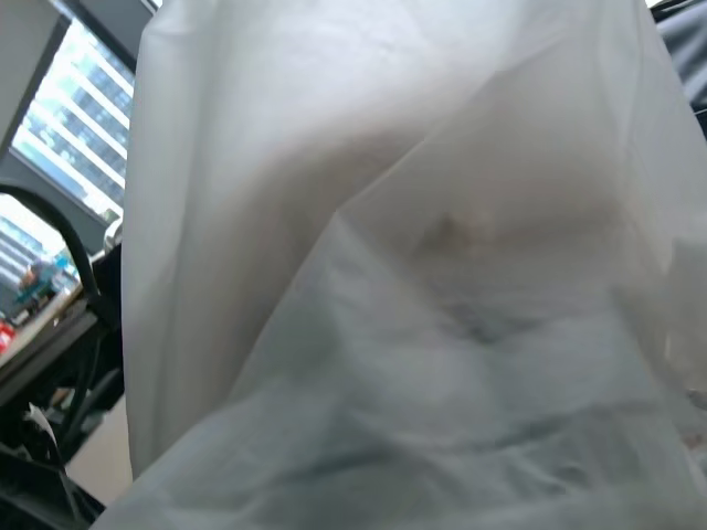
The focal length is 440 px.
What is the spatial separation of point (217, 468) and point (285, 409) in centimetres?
1.6

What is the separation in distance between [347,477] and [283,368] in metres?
0.025

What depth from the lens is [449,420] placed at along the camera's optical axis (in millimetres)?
82

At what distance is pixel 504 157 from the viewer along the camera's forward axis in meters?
0.096

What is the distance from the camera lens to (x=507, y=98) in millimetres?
98

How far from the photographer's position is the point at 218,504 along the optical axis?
2.93 inches

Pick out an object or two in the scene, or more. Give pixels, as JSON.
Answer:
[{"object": "towel", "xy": [475, 320]}]

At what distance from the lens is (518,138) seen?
3.79 inches

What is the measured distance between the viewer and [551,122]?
0.100 meters

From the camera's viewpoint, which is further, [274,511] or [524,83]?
[524,83]

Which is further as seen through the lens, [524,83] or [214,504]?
[524,83]

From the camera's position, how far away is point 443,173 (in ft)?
0.312

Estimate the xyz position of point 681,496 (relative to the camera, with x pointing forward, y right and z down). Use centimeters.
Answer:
(8.0, 6.1, 4.2)

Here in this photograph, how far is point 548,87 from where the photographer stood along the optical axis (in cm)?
10.4

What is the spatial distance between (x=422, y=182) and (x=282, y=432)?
58 millimetres

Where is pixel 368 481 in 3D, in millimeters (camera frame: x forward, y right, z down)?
(77, 3, 38)
